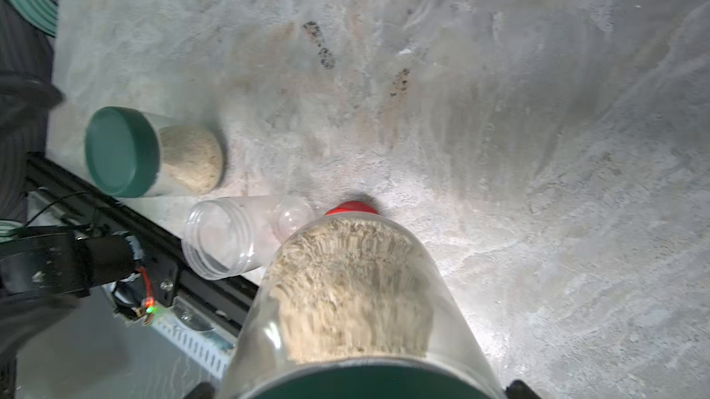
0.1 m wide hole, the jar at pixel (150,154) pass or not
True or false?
True.

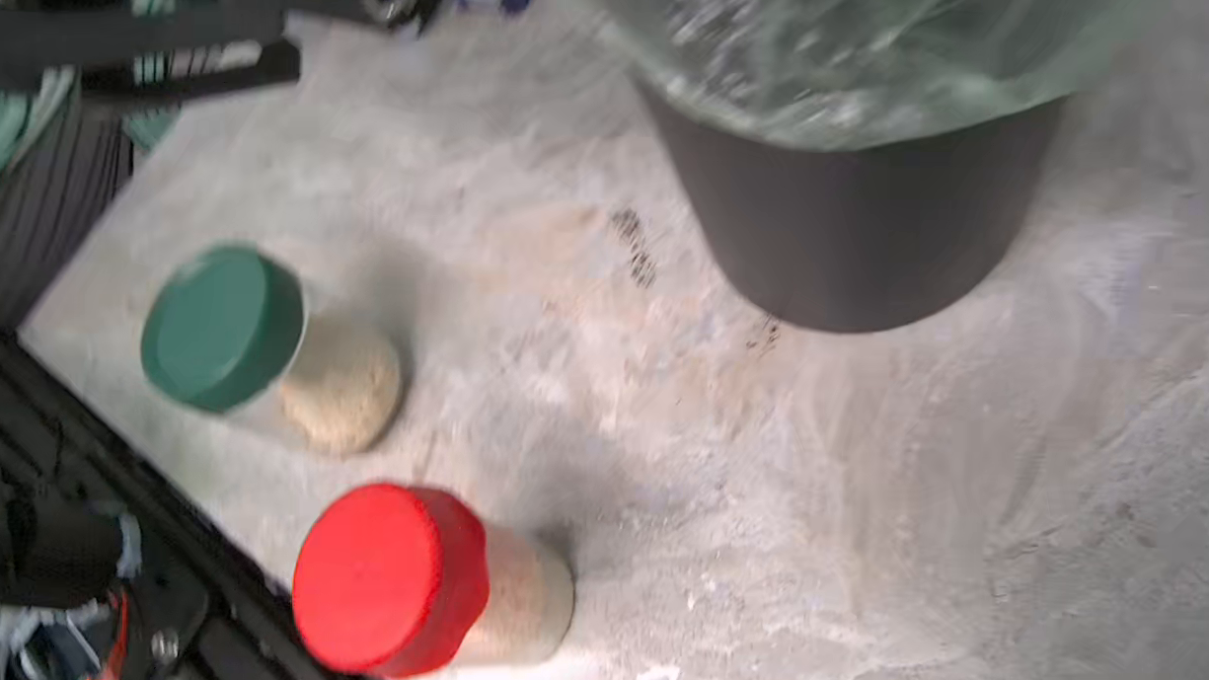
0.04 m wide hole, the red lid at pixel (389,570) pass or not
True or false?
False.

